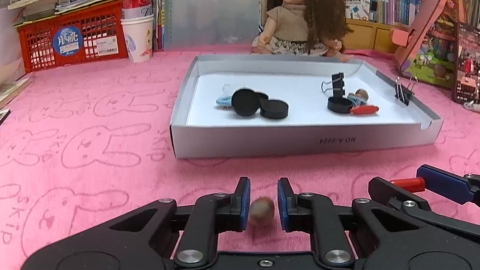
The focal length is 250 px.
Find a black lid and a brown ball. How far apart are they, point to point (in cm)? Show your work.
Black lid: pixel (275, 110), depth ≈ 29.1 cm
Brown ball: pixel (262, 208), depth ≈ 15.9 cm
Offset in the image plane ≈ 7.2 cm
Depth offset = 29.1 − 15.9 = 13.2 cm
Distance = √(offset in the image plane² + depth offset²) = √(7.2² + 13.2²) = 15.0 cm
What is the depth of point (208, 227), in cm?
7.4
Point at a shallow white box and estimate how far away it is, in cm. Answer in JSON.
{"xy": [203, 131], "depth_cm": 20.7}
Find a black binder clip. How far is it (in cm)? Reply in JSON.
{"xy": [404, 93], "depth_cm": 32.3}
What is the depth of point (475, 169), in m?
0.221
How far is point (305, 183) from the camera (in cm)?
20.5
